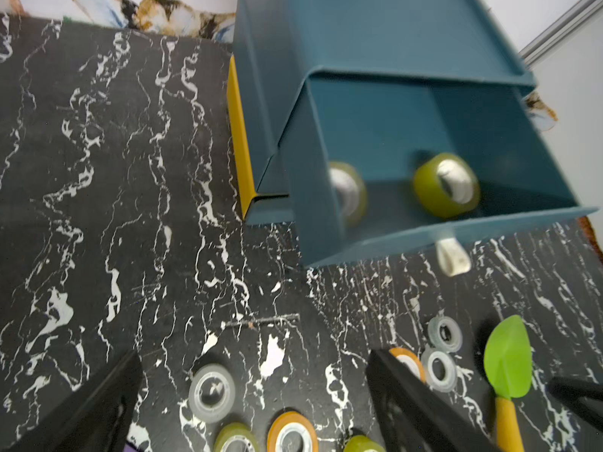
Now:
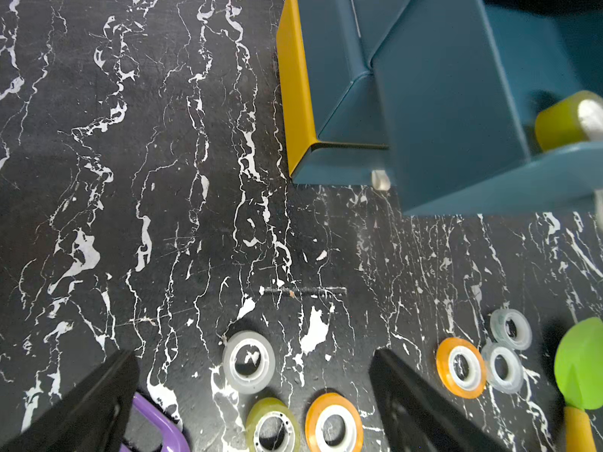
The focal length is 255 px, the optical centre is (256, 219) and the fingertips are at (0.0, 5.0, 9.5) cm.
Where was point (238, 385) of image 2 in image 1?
[203, 416]
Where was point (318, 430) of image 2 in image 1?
[278, 447]
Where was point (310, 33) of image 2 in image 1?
[245, 105]
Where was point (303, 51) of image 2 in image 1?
[242, 117]
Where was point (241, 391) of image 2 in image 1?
[207, 421]
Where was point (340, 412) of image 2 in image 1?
[297, 428]
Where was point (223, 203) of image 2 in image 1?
[185, 249]
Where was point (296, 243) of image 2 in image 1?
[252, 279]
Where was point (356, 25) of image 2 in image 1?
[269, 112]
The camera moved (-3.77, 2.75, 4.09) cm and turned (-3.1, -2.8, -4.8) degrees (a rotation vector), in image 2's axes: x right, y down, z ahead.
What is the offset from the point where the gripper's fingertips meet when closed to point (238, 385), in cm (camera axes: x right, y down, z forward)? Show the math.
In image 1: (203, 416)
Lens distortion: small
Without the rotation = (203, 416) rotated by (3.1, 2.8, 4.8) degrees = (203, 389)
Shift in x = 203 - 238 = -35 px
Pixels from centre = 203 - 256 = -53 px
Depth = (focal length * move right - pixels from centre * move ahead) / shift = (255 * (-3.77) - (-53) * 4.09) / (-35) = (-961.35 - (-216.77)) / (-35) = -744.58 / (-35) = 21.3 cm
Right of the camera: about -1.4 cm
Down from the camera: about 13.1 cm
Offset = (right, down, depth) - fingertips = (-1.4, 13.1, 21.3) - (0.0, 5.0, 9.5) = (-1.4, 8.1, 11.8) cm
Would the fingertips close on that exact spot? no
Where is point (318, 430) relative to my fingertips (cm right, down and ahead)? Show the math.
In image 1: (278, 447)
Lens distortion: small
Without the rotation = (278, 447) rotated by (3.1, 2.8, 4.8) degrees = (271, 426)
Shift in x = 271 - 318 = -47 px
Pixels from centre = 271 - 256 = 15 px
Depth = (focal length * move right - pixels from centre * move ahead) / shift = (255 * (-3.77) - 15 * 4.09) / (-47) = (-961.35 - 61.35) / (-47) = -1022.7 / (-47) = 21.8 cm
Right of the camera: about 5.4 cm
Down from the camera: about 17.0 cm
Offset = (right, down, depth) - fingertips = (5.4, 17.0, 21.8) - (0.0, 5.0, 9.5) = (5.4, 12.0, 12.3) cm
Would the fingertips close on that exact spot? no
